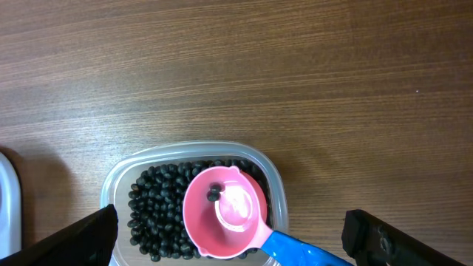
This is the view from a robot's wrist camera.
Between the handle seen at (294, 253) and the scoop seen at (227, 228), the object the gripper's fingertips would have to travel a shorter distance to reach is the handle.
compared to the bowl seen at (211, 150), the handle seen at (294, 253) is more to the right in this shot.
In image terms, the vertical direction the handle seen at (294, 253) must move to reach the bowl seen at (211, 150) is up.
